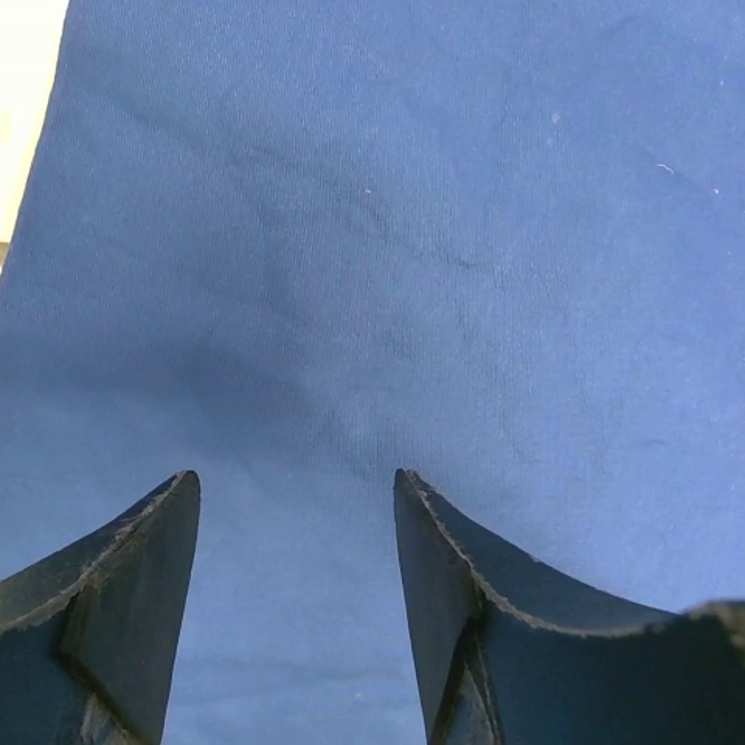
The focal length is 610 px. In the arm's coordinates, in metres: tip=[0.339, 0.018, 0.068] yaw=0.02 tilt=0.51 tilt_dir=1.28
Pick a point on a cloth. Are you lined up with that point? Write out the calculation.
Cloth: at (488, 247)
Spot straight below the gripper: (275, 394)
Error right in the picture: about 0.069 m
Error up in the picture: about 0.047 m
Picture right, in the arm's axes = (cos(yaw), sin(yaw)) = (cos(0.02), sin(0.02)) = (1.000, 0.020)
Picture up, in the arm's axes = (-sin(yaw), cos(yaw)) = (-0.020, 1.000)
Move = error right * picture right + error up * picture up = 0.069 * (1.000, 0.020) + 0.047 * (-0.020, 1.000) = (0.068, 0.048) m
Target = tip + move = (0.339, 0.018) + (0.068, 0.048) = (0.407, 0.066) m
Distance to move = sqrt(0.068^2 + 0.048^2) = 0.083 m
Lined up (within 0.02 m)? 0.083 >= 0.02, so no
